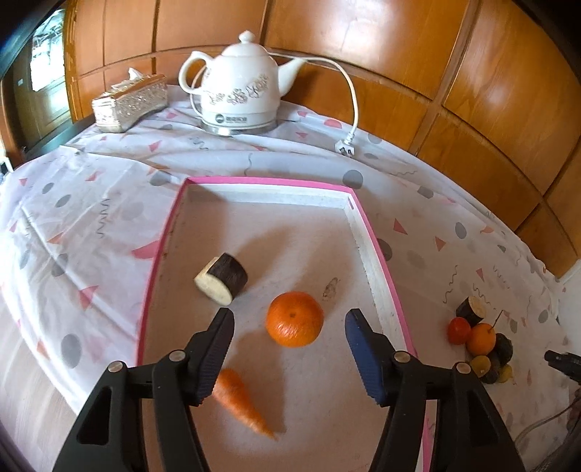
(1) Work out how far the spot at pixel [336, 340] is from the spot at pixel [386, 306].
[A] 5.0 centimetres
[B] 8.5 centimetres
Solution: A
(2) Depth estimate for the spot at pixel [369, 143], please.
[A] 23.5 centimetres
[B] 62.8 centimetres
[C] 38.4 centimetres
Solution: C
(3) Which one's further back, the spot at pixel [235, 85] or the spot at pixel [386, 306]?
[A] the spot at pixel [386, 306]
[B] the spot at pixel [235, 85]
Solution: B
